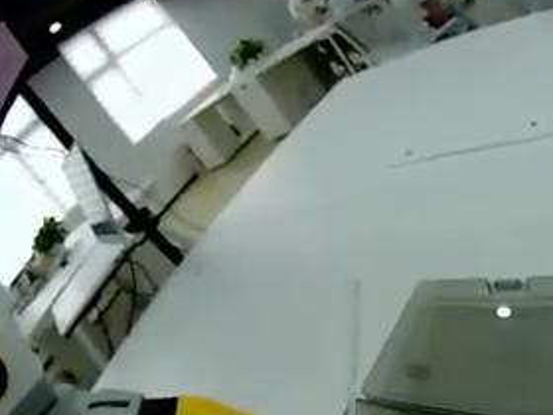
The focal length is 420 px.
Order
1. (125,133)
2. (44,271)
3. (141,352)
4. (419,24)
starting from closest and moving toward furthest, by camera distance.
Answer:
(141,352), (419,24), (44,271), (125,133)

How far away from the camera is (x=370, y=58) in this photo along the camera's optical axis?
7.174 ft

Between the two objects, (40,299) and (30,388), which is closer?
(30,388)

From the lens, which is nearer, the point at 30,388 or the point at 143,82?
the point at 30,388

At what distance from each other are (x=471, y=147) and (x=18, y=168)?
5.01 metres

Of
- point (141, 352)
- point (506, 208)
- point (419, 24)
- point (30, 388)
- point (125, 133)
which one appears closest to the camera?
point (30, 388)

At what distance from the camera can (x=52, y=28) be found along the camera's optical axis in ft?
14.24

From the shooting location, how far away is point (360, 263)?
46.9cm

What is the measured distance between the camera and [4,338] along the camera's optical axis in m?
0.17

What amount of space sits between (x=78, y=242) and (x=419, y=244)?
3.01 metres

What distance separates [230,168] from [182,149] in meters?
1.04

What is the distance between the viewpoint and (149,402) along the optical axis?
205 millimetres

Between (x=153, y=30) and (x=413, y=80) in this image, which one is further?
(x=153, y=30)

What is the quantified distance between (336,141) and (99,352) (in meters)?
1.91

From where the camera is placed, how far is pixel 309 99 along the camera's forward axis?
164.92 inches

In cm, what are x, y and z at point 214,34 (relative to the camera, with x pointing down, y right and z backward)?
(-256.6, -99.0, -580.9)

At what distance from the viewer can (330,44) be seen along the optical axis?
3896 mm

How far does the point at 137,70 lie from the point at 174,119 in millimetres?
883

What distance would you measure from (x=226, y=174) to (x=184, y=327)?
4081mm

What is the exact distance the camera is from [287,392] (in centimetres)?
38.1

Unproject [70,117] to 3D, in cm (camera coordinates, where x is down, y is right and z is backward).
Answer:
(-117.5, -260.0, -470.9)

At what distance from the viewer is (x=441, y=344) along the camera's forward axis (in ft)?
0.92

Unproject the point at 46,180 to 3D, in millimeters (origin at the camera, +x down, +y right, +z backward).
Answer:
(-394, -2728, -4405)
